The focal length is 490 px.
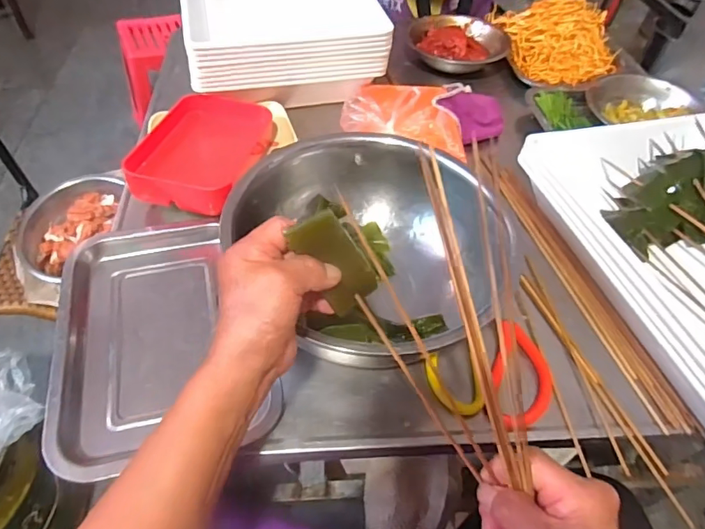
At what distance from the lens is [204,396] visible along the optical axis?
27.7cm

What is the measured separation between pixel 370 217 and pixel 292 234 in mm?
246

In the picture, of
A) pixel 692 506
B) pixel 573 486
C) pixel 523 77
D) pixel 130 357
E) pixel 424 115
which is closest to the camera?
pixel 573 486

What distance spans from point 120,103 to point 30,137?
305 millimetres

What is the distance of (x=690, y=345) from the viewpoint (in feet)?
1.532

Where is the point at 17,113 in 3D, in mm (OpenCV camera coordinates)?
(-1112, -501, 1573)

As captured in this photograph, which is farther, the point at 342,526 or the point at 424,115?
the point at 342,526

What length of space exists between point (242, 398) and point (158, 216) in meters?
0.362

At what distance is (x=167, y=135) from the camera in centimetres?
59.9

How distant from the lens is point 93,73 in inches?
66.89

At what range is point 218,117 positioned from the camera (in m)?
0.718

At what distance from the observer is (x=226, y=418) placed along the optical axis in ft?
0.929

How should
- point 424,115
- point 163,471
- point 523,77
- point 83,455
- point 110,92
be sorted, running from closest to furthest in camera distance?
point 163,471 < point 83,455 < point 424,115 < point 523,77 < point 110,92

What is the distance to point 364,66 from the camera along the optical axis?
662 millimetres

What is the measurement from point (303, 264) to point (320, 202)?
0.245 m

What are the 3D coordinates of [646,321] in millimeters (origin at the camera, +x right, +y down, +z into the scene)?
(284, 55, 494)

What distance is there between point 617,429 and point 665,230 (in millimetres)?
231

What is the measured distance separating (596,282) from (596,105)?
316 mm

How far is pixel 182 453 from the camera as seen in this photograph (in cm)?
26.7

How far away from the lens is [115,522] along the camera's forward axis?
0.253 meters

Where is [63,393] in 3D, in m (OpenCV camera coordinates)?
(-0.240, 0.107, 0.396)

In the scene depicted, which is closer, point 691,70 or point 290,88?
point 290,88

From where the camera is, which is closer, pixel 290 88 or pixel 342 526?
pixel 290 88
